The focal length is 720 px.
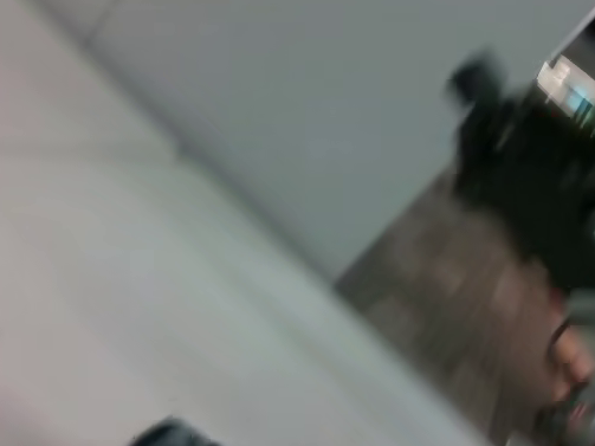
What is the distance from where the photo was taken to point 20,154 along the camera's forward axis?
20.20 inches

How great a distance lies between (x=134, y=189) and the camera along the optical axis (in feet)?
1.954

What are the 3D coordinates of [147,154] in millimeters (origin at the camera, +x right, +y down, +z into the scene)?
(-142, -65, 682)

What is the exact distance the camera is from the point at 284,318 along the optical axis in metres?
0.592

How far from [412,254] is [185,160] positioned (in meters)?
2.613

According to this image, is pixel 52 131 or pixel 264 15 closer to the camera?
pixel 52 131

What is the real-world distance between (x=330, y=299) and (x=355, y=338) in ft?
0.178

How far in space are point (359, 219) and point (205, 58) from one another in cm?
22.9

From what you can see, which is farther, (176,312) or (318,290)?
(318,290)

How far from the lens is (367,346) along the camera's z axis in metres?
0.672

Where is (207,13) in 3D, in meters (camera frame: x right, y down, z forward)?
(-0.091, -0.212, 0.737)

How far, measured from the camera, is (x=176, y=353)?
44.1cm

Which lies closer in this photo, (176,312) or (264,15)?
(176,312)

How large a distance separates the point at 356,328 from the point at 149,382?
1.054 ft

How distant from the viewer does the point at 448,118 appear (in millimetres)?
682

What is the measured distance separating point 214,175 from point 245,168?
35 millimetres

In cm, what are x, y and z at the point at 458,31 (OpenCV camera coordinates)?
(14.7, -17.6, 66.6)

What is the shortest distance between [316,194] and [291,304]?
14.7 cm

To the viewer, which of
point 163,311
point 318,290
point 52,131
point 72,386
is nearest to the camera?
point 72,386

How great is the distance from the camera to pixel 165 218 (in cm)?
59.1

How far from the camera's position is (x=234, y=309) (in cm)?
54.5

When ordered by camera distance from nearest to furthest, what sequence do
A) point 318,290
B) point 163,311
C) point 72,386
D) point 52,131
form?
point 72,386, point 163,311, point 52,131, point 318,290

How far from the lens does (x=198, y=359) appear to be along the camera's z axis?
0.453m
